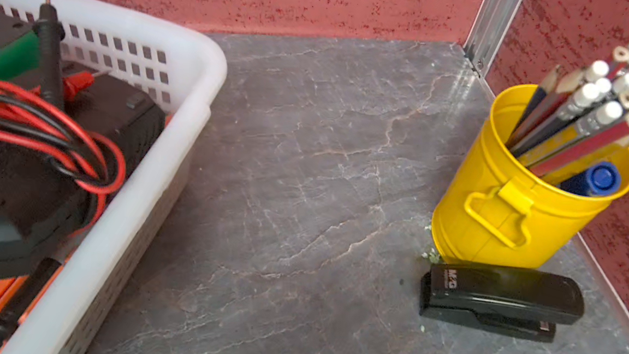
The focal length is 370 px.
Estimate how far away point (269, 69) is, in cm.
40.6
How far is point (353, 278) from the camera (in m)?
0.280
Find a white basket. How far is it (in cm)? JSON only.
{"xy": [165, 58], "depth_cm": 25.0}
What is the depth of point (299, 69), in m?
0.414
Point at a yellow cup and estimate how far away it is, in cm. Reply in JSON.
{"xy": [504, 218], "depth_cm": 23.1}
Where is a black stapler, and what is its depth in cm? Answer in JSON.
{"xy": [515, 302], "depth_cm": 24.1}
